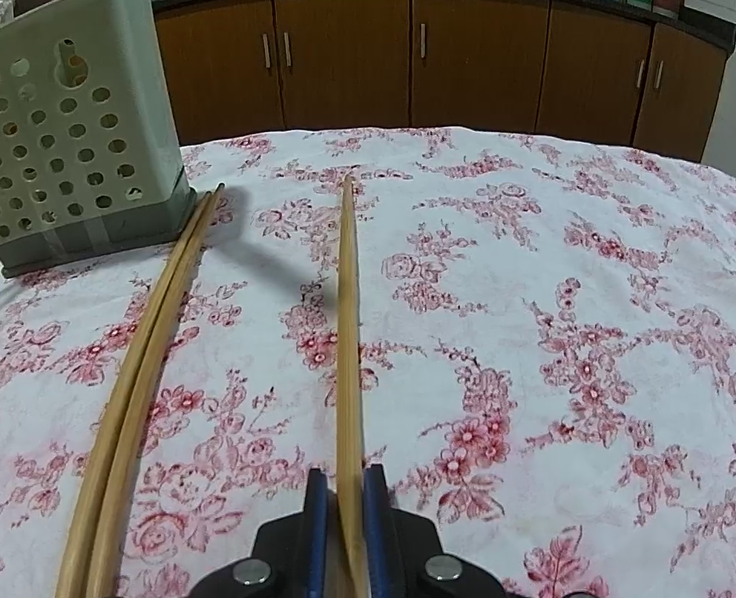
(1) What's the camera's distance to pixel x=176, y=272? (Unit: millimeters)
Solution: ~199 mm
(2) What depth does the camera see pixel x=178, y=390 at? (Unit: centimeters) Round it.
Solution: ~15 cm
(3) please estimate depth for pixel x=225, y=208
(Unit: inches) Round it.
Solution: ~10 in
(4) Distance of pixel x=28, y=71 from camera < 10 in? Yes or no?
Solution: yes
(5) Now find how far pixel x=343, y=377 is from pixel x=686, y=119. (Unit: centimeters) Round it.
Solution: ~179 cm
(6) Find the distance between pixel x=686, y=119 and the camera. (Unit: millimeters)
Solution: ~1285 mm
